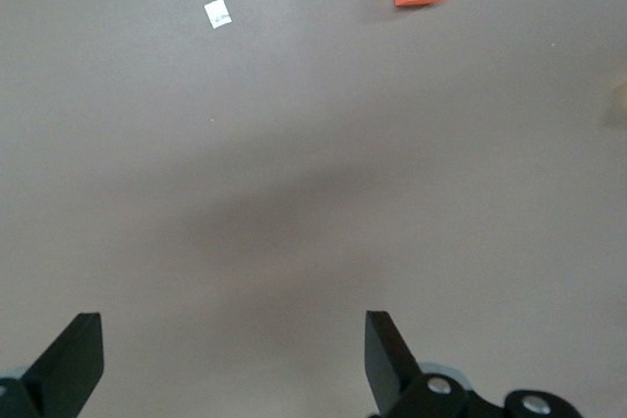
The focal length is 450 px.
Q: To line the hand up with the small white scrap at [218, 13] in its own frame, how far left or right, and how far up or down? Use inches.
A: Move the gripper 1.7 inches left and 7.8 inches up.
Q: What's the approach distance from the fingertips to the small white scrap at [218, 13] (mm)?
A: 395 millimetres.
